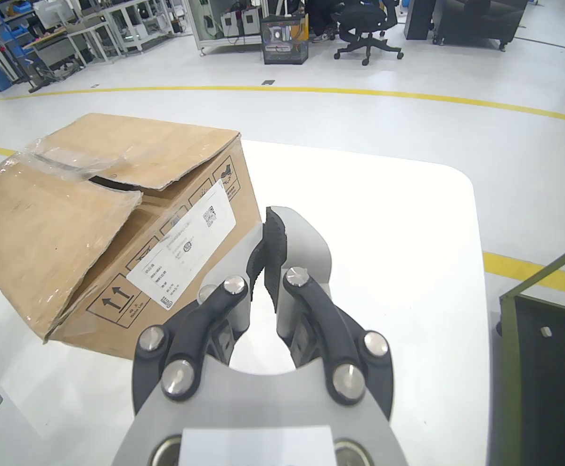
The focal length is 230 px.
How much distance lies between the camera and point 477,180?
3.948ft

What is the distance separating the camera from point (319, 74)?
216.5 cm

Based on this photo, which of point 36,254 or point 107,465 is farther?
point 107,465

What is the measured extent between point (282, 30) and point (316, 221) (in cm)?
281.0

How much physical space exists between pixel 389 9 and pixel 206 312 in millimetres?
3012

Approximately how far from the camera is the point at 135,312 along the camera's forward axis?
181mm

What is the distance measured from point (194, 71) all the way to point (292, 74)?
1.294 metres

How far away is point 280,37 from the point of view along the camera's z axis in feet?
7.458

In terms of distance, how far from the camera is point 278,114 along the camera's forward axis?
1789mm

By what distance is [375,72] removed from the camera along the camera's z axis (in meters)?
2.086

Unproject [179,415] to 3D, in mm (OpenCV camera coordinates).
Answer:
(-25, 44, 52)

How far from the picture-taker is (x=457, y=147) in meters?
1.369

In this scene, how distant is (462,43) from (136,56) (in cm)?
475.8

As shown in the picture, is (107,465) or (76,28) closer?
(107,465)

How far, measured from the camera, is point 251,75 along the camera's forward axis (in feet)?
7.642

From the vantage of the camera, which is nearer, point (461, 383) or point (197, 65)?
point (461, 383)

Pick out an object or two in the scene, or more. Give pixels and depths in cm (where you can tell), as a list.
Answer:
- box (69,221): 17.2 cm
- dark green bin (540,324)
- white label (184,244): 20.8 cm

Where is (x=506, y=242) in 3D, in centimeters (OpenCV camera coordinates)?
(97.9, 4.3, 98.0)
